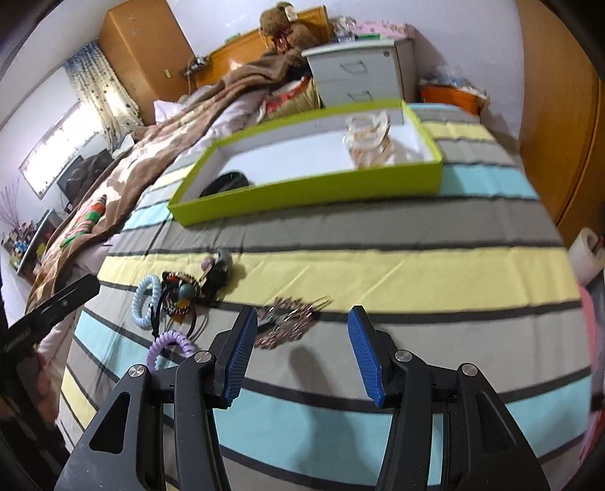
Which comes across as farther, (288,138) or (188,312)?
(288,138)

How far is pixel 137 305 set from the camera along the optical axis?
195 millimetres

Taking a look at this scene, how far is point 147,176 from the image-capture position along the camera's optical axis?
0.589 metres

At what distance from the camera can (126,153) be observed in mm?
1365

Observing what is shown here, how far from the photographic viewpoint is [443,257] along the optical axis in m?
0.134

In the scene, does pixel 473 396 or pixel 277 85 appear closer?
pixel 473 396

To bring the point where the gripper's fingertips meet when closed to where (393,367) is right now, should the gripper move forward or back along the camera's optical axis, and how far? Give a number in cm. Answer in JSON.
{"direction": "back", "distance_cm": 5.7}

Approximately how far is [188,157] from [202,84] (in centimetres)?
192.1

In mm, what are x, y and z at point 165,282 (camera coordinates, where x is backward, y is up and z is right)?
(-186, -26, -124)

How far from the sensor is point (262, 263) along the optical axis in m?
0.179

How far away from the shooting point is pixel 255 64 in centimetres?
85.2

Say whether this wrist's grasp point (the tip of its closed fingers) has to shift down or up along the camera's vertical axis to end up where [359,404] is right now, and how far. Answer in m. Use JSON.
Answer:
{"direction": "down", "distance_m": 0.043}

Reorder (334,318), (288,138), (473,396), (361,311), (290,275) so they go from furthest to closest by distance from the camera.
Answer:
(288,138) > (290,275) > (334,318) > (361,311) > (473,396)

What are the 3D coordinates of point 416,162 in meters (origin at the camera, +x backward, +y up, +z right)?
(-0.146, 0.067, 0.085)

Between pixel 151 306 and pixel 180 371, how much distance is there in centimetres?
14.5

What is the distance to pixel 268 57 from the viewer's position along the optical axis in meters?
0.861

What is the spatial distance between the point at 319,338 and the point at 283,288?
0.045 meters

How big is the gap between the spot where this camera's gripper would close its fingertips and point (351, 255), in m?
0.057

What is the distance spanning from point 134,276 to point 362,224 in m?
0.258

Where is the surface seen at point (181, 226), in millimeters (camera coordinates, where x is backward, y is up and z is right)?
(-252, 33, -143)

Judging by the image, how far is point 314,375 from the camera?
0.389ft

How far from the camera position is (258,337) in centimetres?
14.3

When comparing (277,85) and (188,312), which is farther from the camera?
(277,85)

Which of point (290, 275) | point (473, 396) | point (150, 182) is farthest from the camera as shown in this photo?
point (150, 182)

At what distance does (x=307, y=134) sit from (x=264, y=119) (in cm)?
61.8

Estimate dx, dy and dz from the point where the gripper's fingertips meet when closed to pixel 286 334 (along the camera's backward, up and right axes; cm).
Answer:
(-1.0, -1.4, -1.0)

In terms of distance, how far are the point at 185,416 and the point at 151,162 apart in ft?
2.810
